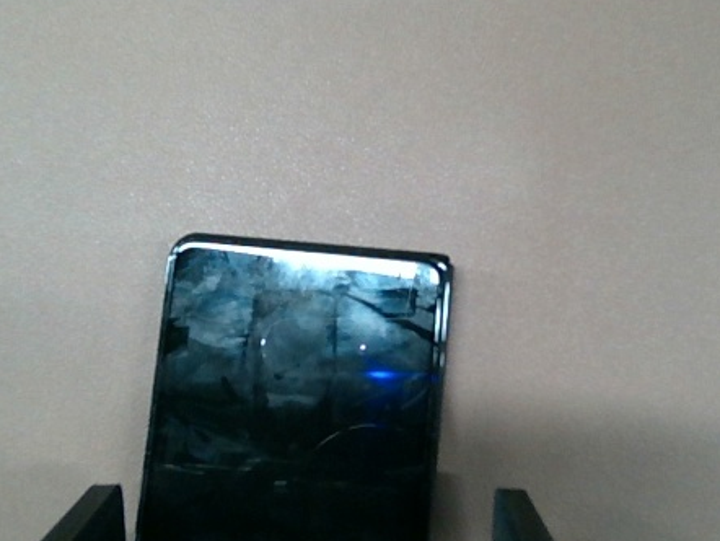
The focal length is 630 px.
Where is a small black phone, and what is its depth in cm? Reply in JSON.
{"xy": [289, 476], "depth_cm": 15.4}
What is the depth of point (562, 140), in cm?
16.7
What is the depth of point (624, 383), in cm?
16.1
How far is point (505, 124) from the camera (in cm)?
16.9
